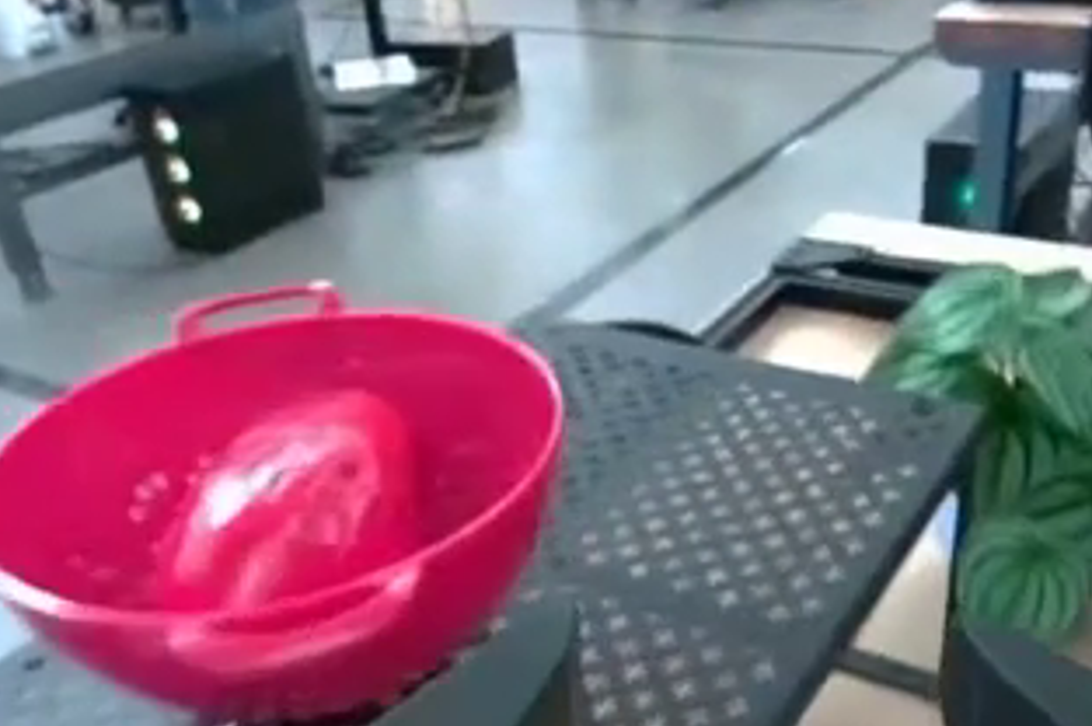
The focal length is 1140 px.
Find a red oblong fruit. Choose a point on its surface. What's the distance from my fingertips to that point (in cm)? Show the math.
Where the fingertips would meet: at (771, 683), depth ≈ 11.0 cm
Red oblong fruit: at (287, 511), depth ≈ 27.1 cm
Ahead = object depth - fingertip depth = 27.1 - 11.0 = 16.1 cm
Right of the fingertips ≈ -10.1 cm
Down from the fingertips ≈ -1.3 cm
Total distance = √(ahead² + right² + down²) = √(16.1² + (-10.1)² + (-1.3)²) = 19.1 cm
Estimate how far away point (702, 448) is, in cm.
42.5
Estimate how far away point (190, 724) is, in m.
0.318
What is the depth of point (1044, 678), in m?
0.089
